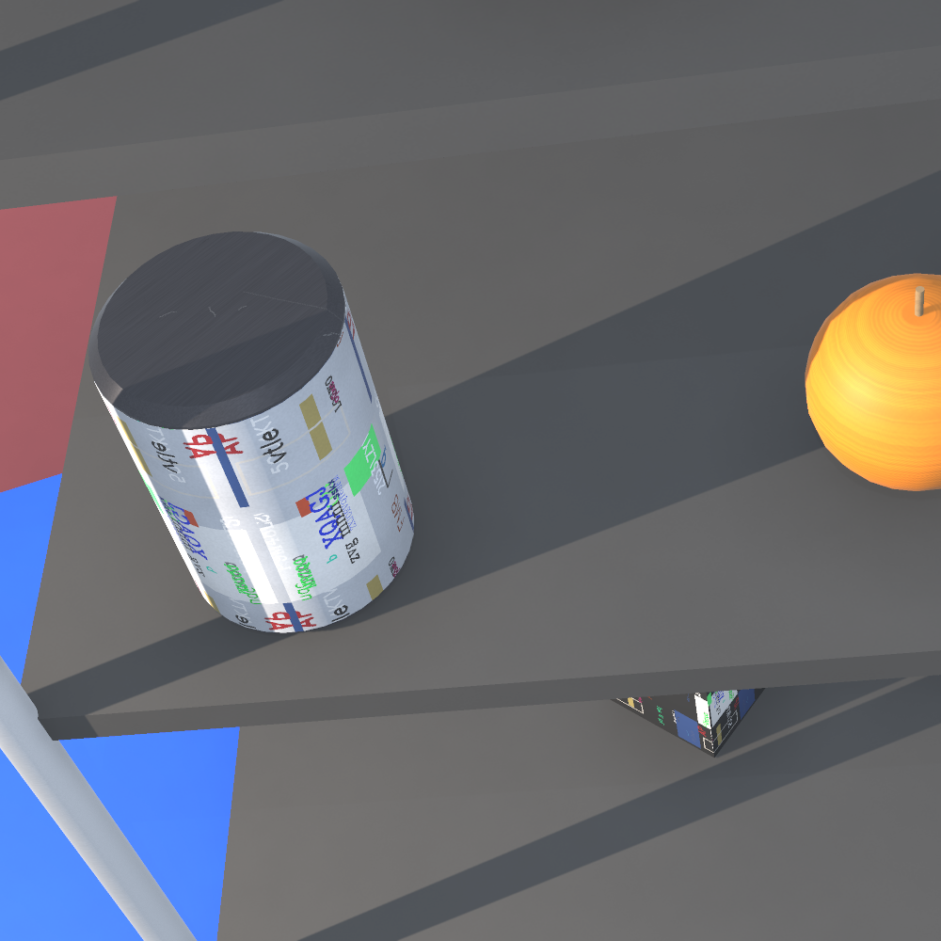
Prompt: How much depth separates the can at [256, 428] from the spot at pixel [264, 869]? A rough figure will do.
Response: roughly 280 millimeters

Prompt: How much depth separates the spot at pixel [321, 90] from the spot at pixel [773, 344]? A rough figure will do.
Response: roughly 230 millimeters

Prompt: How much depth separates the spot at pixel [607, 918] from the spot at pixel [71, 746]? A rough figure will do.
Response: roughly 113 millimeters

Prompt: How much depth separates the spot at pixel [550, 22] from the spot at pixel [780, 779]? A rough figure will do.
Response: roughly 374 millimeters

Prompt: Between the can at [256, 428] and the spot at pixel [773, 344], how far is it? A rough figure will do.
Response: roughly 202 millimeters

